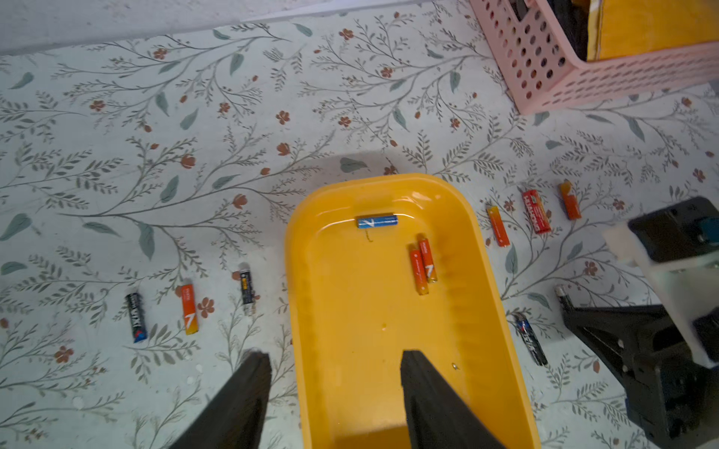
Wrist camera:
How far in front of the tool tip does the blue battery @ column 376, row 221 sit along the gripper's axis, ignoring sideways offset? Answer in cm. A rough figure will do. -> 17 cm.
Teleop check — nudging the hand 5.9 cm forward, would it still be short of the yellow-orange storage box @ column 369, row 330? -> Yep
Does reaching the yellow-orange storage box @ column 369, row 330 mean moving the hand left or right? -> Right.
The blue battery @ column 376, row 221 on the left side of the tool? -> Nope
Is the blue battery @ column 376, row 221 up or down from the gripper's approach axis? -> Down.
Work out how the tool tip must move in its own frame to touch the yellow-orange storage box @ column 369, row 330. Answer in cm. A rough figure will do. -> 3 cm right, then 11 cm down, then 11 cm forward.
